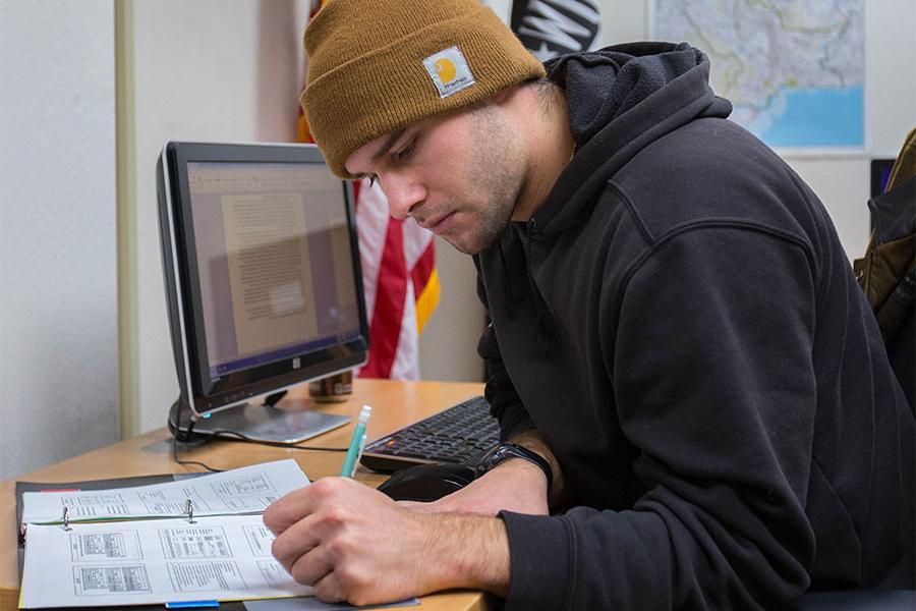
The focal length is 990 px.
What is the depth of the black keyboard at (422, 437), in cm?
141.6
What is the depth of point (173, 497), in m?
1.12
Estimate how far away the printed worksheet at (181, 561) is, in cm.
90.3
